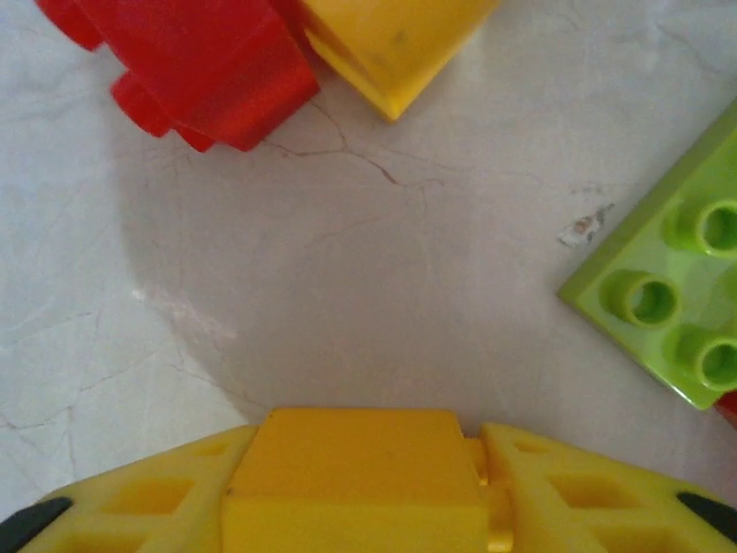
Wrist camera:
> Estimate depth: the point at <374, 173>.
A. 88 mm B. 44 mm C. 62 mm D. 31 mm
A
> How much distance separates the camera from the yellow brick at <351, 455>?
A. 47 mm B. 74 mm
B
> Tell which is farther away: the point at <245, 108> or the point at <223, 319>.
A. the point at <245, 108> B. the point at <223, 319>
B
